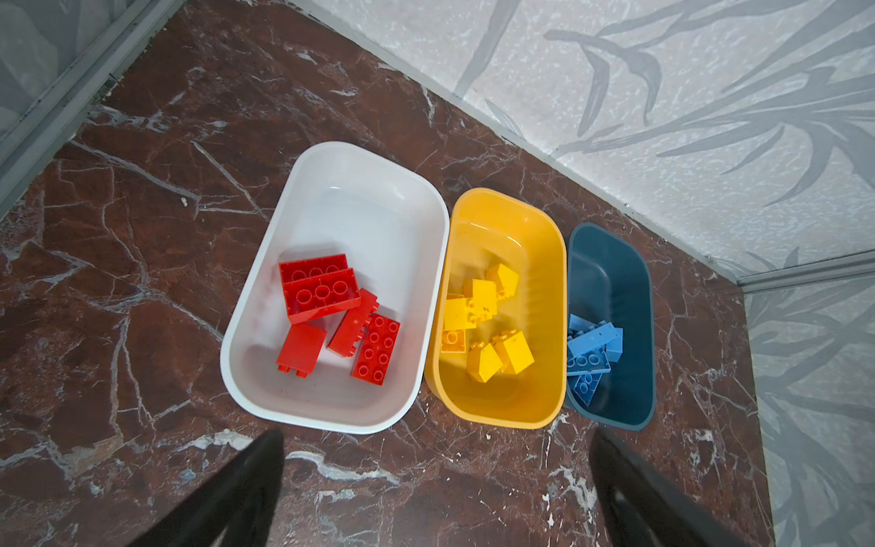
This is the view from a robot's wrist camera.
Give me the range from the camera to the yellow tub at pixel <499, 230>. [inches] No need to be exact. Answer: about 17 inches
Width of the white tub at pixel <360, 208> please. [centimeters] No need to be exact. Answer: about 16 centimeters
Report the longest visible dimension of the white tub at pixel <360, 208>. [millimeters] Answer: about 246 millimeters
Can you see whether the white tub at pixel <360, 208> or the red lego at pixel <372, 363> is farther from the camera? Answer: the white tub
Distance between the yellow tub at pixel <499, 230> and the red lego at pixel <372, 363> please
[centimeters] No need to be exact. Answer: about 24 centimeters
